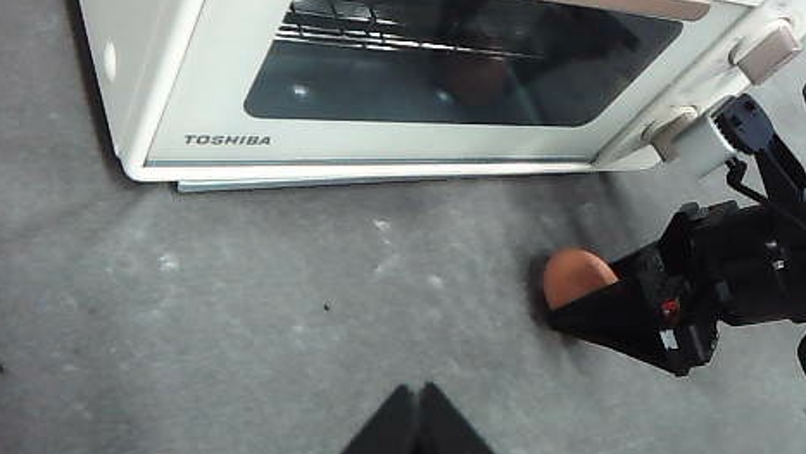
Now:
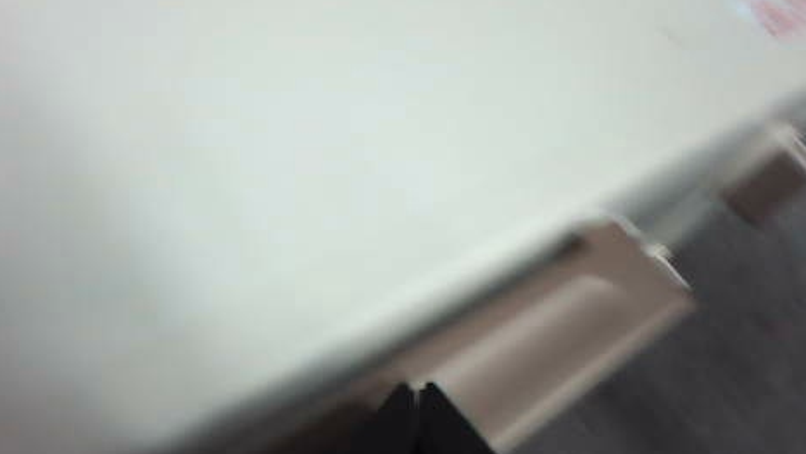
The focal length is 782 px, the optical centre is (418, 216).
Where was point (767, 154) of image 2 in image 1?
[772, 32]
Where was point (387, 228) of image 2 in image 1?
out of view
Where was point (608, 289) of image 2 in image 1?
out of view
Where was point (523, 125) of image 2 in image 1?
out of view
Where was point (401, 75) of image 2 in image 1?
out of view
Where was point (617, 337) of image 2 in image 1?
out of view
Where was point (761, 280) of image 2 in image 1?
hidden
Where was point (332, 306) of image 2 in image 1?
out of view
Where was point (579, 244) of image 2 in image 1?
out of view
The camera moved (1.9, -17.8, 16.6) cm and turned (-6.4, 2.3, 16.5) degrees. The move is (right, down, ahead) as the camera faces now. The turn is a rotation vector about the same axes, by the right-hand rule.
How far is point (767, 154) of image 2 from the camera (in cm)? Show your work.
Match in image 1: (772, 32)
Lens distortion: small
Without the rotation = (772, 32) rotated by (6.4, -2.3, -16.5) degrees = (668, -150)
Parallax in y = -150 - 154 = -304 px
Pixels from centre = -150 - 216 = -366 px
Depth = (focal length × move down - pixels from centre × move ahead) / parallax = (782 × (-17.8) - (-366) × 16.6) / (-304) = (-13919.6 - (-6075.6)) / (-304) = -7844 / (-304) = 25.8 cm
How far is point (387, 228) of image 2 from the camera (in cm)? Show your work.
Match in image 1: out of view, so can't triangulate
Depth ≈ 13.3 cm
